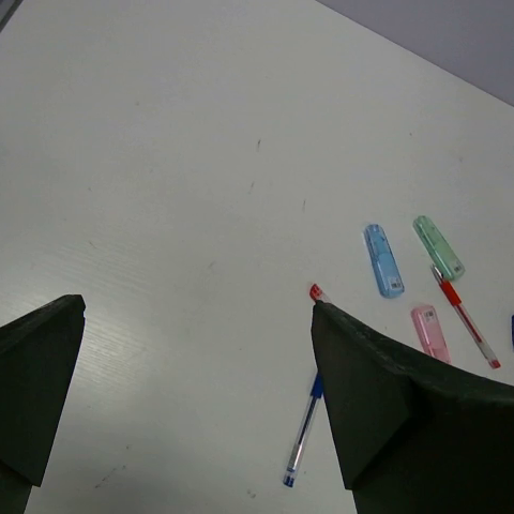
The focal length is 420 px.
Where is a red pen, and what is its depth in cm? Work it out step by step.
Position in the image: (446, 286)
Edge pixels: (433, 266), (497, 368)
Size in the image = sqrt((497 - 433)^2 + (368 - 266)^2) = 120 px
Actual size ≈ 13.5 cm
Distance = focal length * actual size / size in the image = 420 * 13.5 / 120 = 47.2 cm
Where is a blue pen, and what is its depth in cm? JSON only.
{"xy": [289, 479], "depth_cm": 38.0}
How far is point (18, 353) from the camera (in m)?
0.102
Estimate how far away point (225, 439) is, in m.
0.377
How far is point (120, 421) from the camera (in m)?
0.357
